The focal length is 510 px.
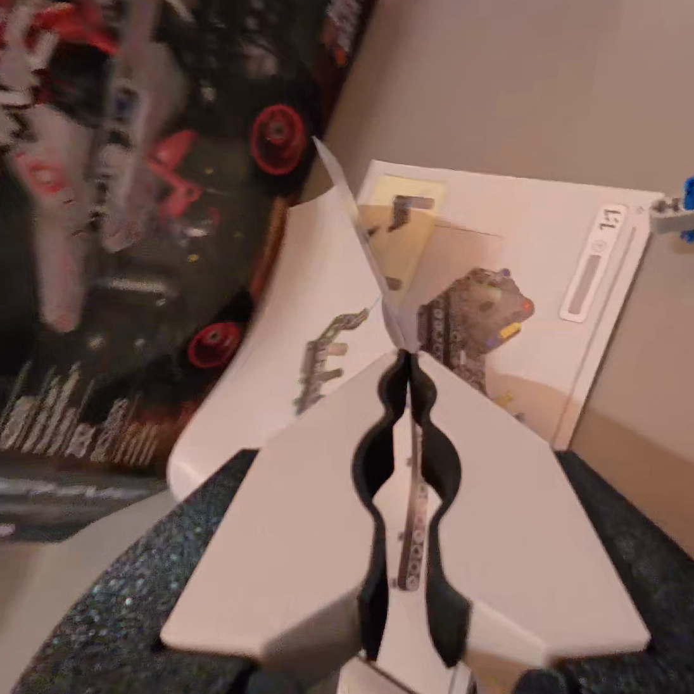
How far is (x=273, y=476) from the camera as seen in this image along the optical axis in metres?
0.091

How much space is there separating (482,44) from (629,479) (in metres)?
0.199

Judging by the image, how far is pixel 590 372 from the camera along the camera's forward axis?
0.169m

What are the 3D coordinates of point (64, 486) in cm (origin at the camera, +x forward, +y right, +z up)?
(21.5, -11.2, -5.9)

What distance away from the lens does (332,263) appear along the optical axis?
243mm

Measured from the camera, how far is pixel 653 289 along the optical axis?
0.557 feet

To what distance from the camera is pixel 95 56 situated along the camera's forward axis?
183 millimetres

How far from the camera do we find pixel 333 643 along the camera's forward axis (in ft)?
0.213

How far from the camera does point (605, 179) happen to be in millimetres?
191

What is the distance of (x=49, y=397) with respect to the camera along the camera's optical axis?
190 millimetres

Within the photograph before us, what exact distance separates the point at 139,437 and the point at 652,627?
0.206 m

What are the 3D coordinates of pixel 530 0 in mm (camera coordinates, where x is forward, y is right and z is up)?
(235, 82, 147)

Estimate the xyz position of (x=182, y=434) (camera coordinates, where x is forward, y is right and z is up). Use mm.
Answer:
(238, -72, -43)

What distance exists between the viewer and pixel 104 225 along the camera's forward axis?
0.639ft
